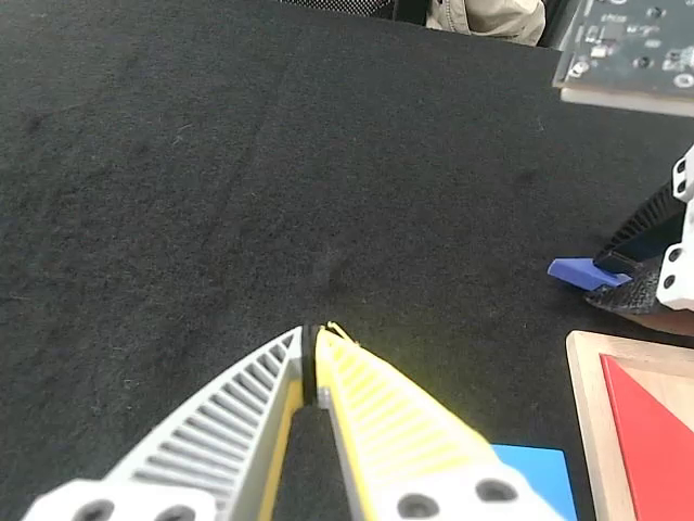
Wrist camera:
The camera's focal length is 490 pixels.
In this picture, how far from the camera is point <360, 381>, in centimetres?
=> about 10.9 centimetres
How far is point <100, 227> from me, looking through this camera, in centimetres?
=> about 22.9 centimetres
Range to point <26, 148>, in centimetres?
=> about 25.5 centimetres
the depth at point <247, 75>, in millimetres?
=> about 316 millimetres
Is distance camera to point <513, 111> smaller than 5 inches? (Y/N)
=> N
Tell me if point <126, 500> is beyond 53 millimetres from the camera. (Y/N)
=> Y
